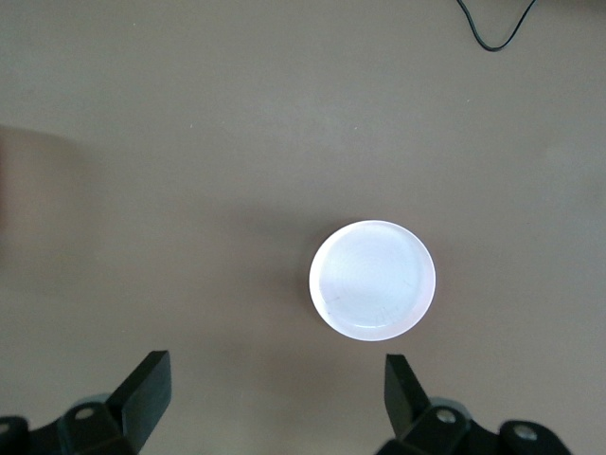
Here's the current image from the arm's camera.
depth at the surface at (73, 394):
24.7 inches
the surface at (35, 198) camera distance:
22.6 inches
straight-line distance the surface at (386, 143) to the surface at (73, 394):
26.3 inches
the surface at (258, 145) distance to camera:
21.2 inches
